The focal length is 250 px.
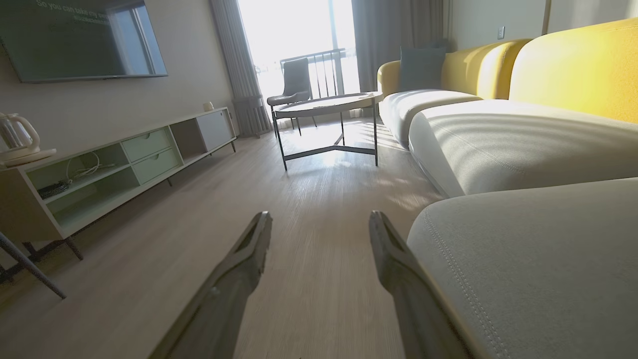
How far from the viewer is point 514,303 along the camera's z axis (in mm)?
270

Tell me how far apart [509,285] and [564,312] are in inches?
2.26

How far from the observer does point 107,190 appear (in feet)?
4.366

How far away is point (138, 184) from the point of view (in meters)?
1.379

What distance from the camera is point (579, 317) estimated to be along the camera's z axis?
0.230 metres

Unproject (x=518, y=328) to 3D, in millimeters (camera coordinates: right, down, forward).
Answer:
(212, 163, 246)

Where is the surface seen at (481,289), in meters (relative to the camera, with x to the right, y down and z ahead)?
(0.208, 0.145, 0.303)

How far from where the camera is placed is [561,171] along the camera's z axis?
22.99 inches

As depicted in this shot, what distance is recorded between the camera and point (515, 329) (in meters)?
0.246

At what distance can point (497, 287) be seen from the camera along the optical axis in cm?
29.4

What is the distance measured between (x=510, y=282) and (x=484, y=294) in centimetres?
3.7

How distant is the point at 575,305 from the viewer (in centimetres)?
24.2

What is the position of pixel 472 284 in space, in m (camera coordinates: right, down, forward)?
(0.204, 0.144, 0.314)

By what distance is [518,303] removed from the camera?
26.7 cm
